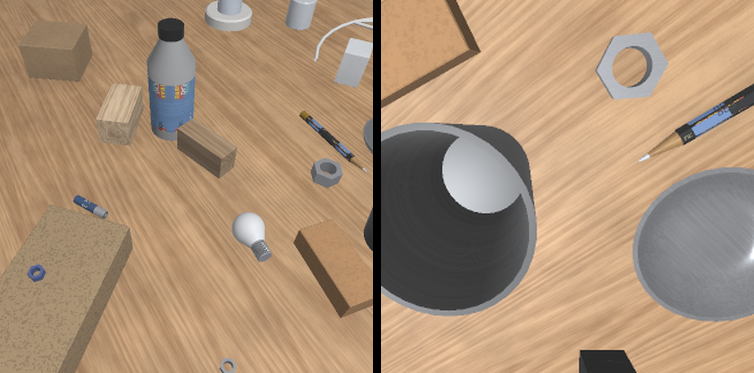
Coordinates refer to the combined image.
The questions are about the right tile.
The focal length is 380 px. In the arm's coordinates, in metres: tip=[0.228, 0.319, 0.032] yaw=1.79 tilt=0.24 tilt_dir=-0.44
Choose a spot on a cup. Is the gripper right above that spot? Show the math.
Cup: at (440, 216)
Where the gripper would land: (510, 264)
Offset right in the image ≈ -0.052 m
Offset up in the image ≈ 0.001 m
Image right, in the arm's axes = (cos(yaw), sin(yaw)) = (cos(1.79), sin(1.79)) = (-0.217, 0.976)
Image up, in the arm's axes = (-sin(yaw), cos(yaw)) = (-0.976, -0.217)
Move = offset right * image right + offset up * image up = -0.052 * (-0.217, 0.976) + 0.001 * (-0.976, -0.217) = (0.010, -0.051) m
Target = tip + move = (0.228, 0.319) + (0.010, -0.051) = (0.238, 0.268) m
Distance to move = sqrt(0.010^2 + (-0.051)^2) = 0.052 m
Lined up (within 0.02 m)? 0.052 >= 0.02, so no
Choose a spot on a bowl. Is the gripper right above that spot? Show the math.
Bowl: at (723, 244)
Where the gripper would land: (510, 264)
Offset right in the image ≈ 0.125 m
Offset up in the image ≈ -0.014 m, after correcting for the viewing angle (in raw pixels, the point is above the landing spot)
Image right, in the arm's axes = (cos(yaw), sin(yaw)) = (cos(1.79), sin(1.79)) = (-0.217, 0.976)
Image up, in the arm's axes = (-sin(yaw), cos(yaw)) = (-0.976, -0.217)
Move = offset right * image right + offset up * image up = 0.125 * (-0.217, 0.976) + (-0.014) * (-0.976, -0.217) = (-0.013, 0.125) m
Target = tip + move = (0.228, 0.319) + (-0.013, 0.125) = (0.215, 0.444) m
Distance to move = sqrt((-0.013)^2 + 0.125^2) = 0.126 m
Lined up (within 0.02 m)? 0.126 >= 0.02, so no
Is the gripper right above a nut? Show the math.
Nut: at (652, 65)
Where the gripper would land: (510, 264)
Offset right in the image ≈ 0.065 m
Offset up in the image ≈ 0.090 m
Image right, in the arm's axes = (cos(yaw), sin(yaw)) = (cos(1.79), sin(1.79)) = (-0.217, 0.976)
Image up, in the arm's axes = (-sin(yaw), cos(yaw)) = (-0.976, -0.217)
Move = offset right * image right + offset up * image up = 0.065 * (-0.217, 0.976) + 0.090 * (-0.976, -0.217) = (-0.102, 0.044) m
Target = tip + move = (0.228, 0.319) + (-0.102, 0.044) = (0.126, 0.363) m
Distance to move = sqrt((-0.102)^2 + 0.044^2) = 0.111 m
Lined up (within 0.02 m)? 0.111 >= 0.02, so no
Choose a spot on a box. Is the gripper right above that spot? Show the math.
Box: at (391, 49)
Where the gripper would land: (510, 264)
Offset right in the image ≈ -0.075 m
Offset up in the image ≈ 0.097 m
Image right, in the arm's axes = (cos(yaw), sin(yaw)) = (cos(1.79), sin(1.79)) = (-0.217, 0.976)
Image up, in the arm's axes = (-sin(yaw), cos(yaw)) = (-0.976, -0.217)
Move = offset right * image right + offset up * image up = -0.075 * (-0.217, 0.976) + 0.097 * (-0.976, -0.217) = (-0.078, -0.094) m
Target = tip + move = (0.228, 0.319) + (-0.078, -0.094) = (0.150, 0.225) m
Distance to move = sqrt((-0.078)^2 + (-0.094)^2) = 0.122 m
Lined up (within 0.02 m)? 0.122 >= 0.02, so no
